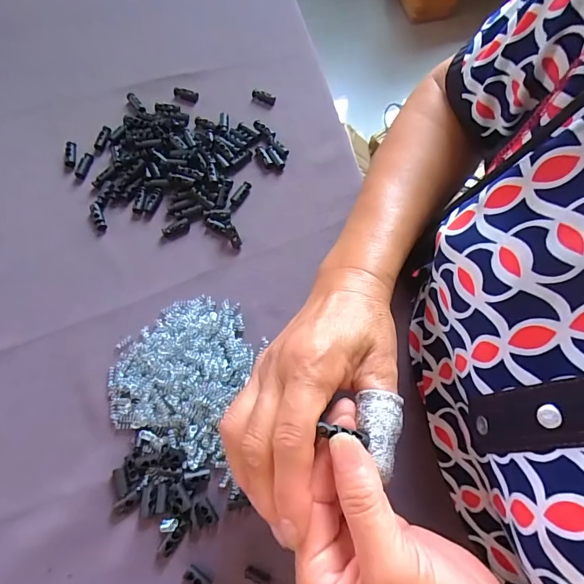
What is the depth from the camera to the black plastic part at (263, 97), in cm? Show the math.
Edge pixels: (251, 93), (275, 102)
Physical size across the view: about 2.6 cm
Size in the image = sqrt((275 - 251)^2 + (102 - 93)^2) = 26 px
Focal length: about 400 px
Distance from the camera = focal length * physical size / size in the image = 400 * 2.6 / 26 = 40.0 cm
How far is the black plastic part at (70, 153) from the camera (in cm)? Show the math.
Edge pixels: (71, 141), (69, 169)
Physical size across the view: about 2.6 cm
Size in the image = sqrt((71 - 69)^2 + (169 - 141)^2) = 28 px
Distance from the camera = focal length * physical size / size in the image = 400 * 2.6 / 28 = 37.1 cm
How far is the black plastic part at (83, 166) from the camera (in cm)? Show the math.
Edge pixels: (90, 153), (78, 179)
Physical size across the view: about 2.6 cm
Size in the image = sqrt((90 - 78)^2 + (179 - 153)^2) = 29 px
Distance from the camera = focal length * physical size / size in the image = 400 * 2.6 / 29 = 35.9 cm
